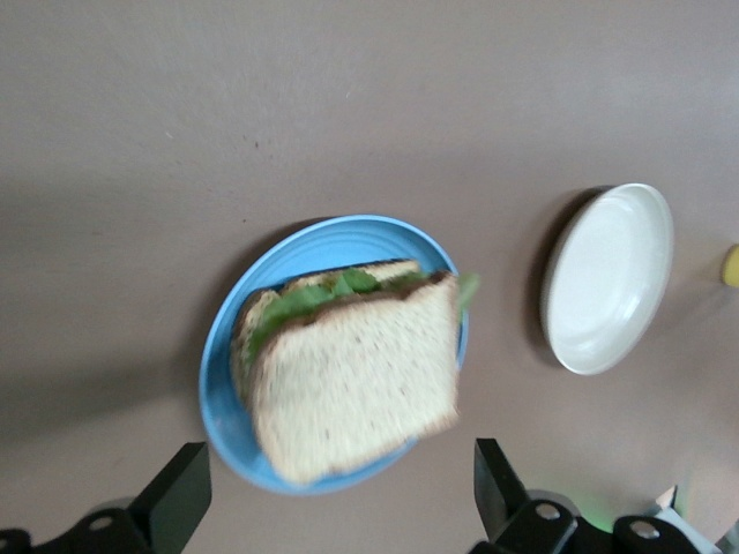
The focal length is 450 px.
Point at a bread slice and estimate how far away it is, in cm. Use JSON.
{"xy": [355, 380], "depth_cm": 26.7}
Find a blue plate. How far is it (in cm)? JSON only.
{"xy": [350, 239], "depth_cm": 30.1}
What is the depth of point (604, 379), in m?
0.549
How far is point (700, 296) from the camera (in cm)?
63.0
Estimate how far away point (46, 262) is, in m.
0.225
